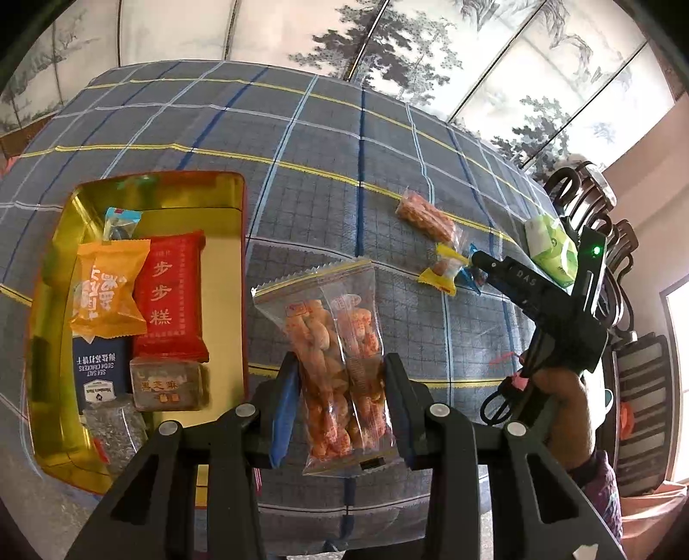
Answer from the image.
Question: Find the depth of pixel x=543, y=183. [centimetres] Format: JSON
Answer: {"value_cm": 110.4}

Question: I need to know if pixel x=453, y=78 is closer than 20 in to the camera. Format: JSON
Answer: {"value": false}

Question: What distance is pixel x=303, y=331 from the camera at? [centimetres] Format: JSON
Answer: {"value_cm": 12.3}

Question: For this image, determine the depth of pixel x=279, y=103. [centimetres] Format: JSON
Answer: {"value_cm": 32.6}

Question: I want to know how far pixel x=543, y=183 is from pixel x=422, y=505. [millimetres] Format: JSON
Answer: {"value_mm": 1641}

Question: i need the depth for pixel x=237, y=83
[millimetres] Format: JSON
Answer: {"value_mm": 325}

